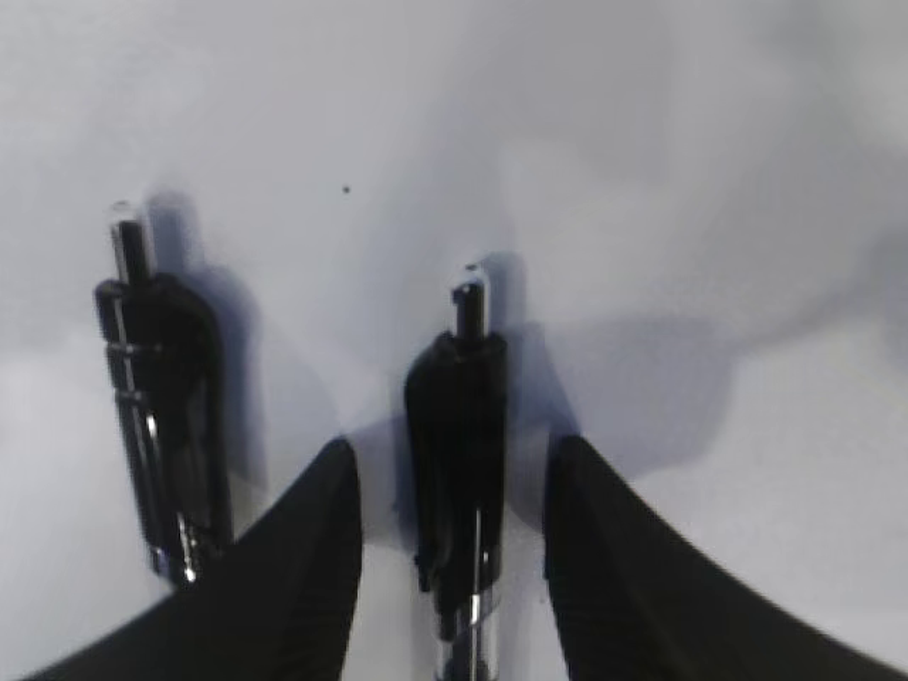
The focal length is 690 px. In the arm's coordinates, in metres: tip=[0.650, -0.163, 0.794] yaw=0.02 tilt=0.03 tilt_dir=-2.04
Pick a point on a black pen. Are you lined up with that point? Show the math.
Black pen: at (456, 393)
Spot straight below the gripper: (449, 459)
Gap right in the image ≈ 0.001 m
Gap up in the image ≈ 0.019 m
Image right, in the arm's axes = (cos(yaw), sin(yaw)) = (cos(0.02), sin(0.02)) = (1.000, 0.020)
Image up, in the arm's axes = (-sin(yaw), cos(yaw)) = (-0.020, 1.000)
Move = gap right * image right + gap up * image up = 0.001 * (1.000, 0.020) + 0.019 * (-0.020, 1.000) = (0.001, 0.019) m
New position = tip + move = (0.650, -0.163) + (0.001, 0.019) = (0.651, -0.144) m
Length of the move = sqrt(0.001^2 + 0.019^2) = 0.019 m
Lined up (within 0.02 m)? 0.019 < 0.02, so yes
